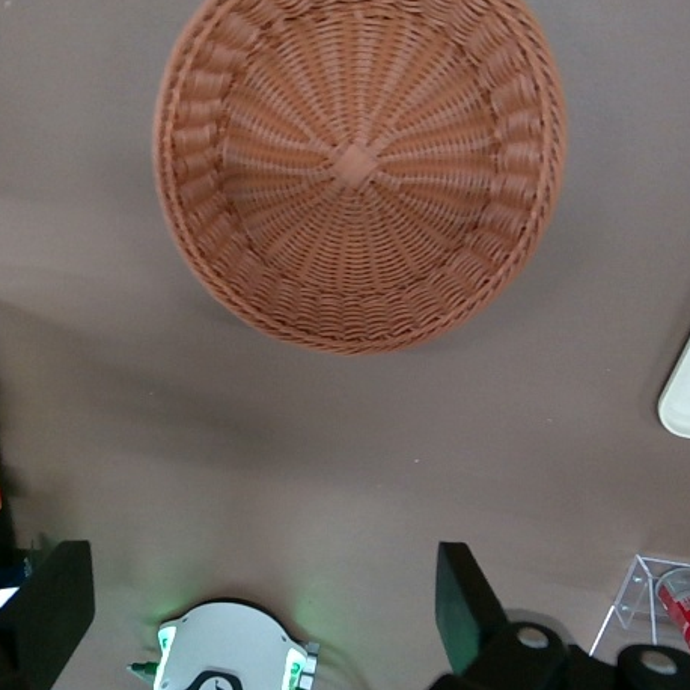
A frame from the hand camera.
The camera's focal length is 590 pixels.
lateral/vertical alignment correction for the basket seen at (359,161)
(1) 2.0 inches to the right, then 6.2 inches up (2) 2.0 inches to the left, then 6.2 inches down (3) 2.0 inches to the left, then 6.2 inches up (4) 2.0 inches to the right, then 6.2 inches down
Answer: (1) 2.0 inches to the right, then 6.2 inches up
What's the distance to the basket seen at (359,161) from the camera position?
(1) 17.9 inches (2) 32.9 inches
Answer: (1) 17.9 inches
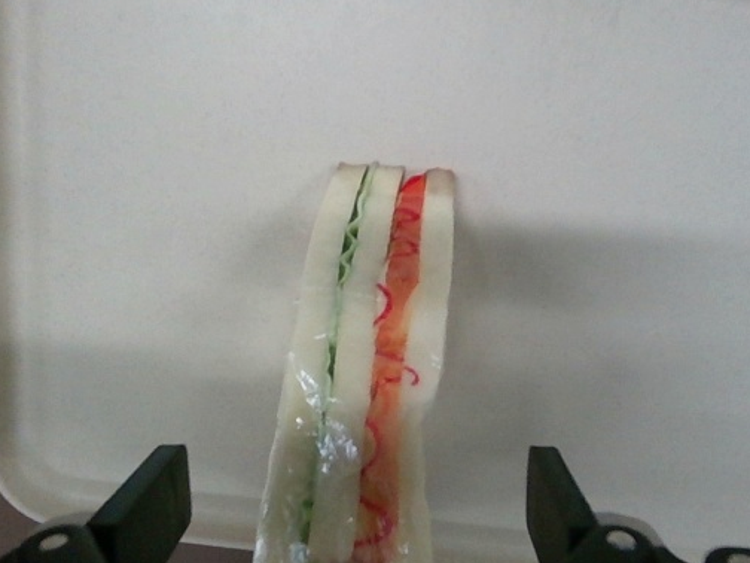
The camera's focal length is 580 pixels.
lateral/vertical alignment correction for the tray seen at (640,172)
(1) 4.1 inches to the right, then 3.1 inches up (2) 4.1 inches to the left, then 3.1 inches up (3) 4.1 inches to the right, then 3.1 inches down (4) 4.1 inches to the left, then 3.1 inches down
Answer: (1) 4.1 inches to the right, then 3.1 inches up
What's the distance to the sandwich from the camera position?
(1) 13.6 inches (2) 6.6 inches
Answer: (2) 6.6 inches
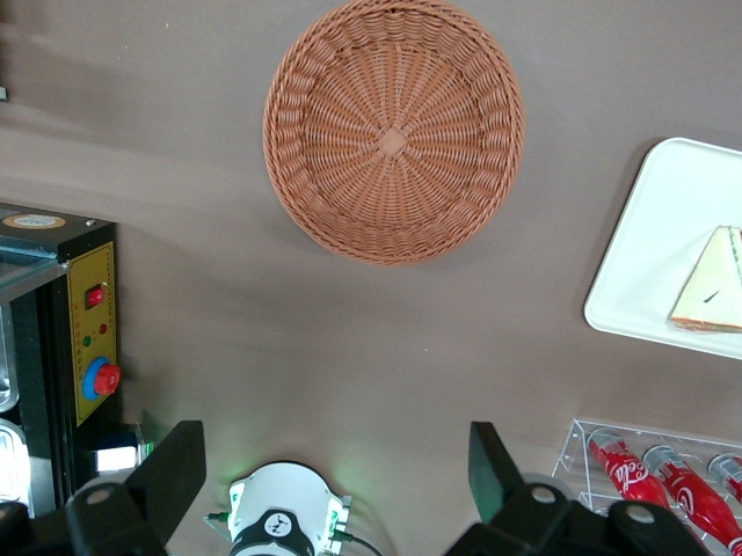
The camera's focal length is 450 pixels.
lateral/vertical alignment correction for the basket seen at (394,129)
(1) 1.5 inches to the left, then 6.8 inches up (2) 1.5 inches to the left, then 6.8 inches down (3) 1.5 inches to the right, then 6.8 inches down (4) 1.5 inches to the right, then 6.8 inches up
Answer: (4) 1.5 inches to the right, then 6.8 inches up
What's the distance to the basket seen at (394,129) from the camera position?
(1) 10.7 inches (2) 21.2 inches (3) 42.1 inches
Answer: (2) 21.2 inches
